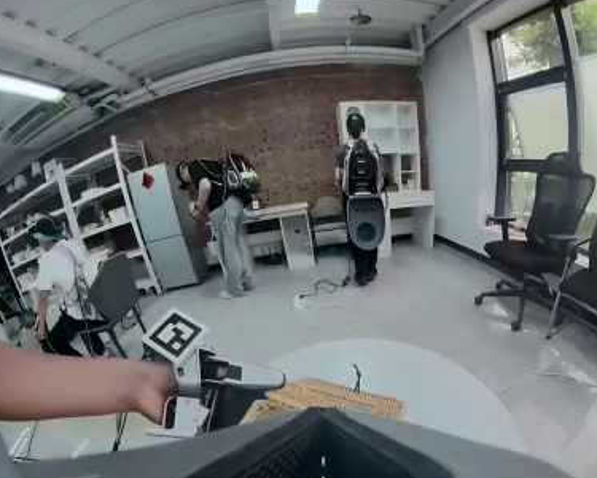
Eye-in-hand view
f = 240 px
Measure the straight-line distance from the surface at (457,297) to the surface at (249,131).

About 3.09 m apart.

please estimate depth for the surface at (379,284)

It's about 2.17 m away.

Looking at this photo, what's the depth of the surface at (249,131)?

Its depth is about 3.16 m.

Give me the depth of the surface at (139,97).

Somewhere near 2.70 m.

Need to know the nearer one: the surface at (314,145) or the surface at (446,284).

The surface at (446,284) is the nearer one.

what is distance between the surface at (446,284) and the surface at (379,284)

About 0.63 m apart.

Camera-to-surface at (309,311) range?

I'd say 1.91 m.

